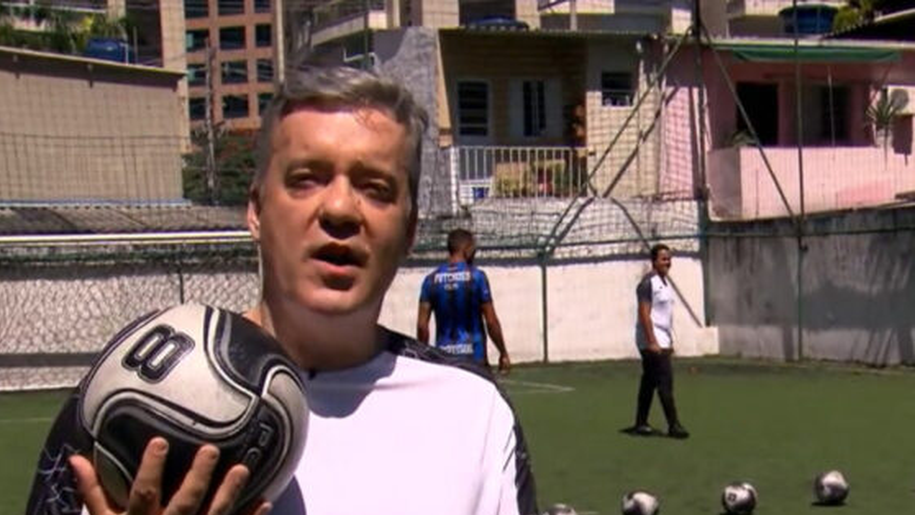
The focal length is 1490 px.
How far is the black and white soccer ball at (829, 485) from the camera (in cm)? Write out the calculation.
Edges: (832, 469), (832, 505)
True size ≈ 23.8 cm
Apparent size = 505 − 469 = 36 px
Distance = focal length × true size / apparent size = 1490 × 23.8 / 36 = 985.1 cm
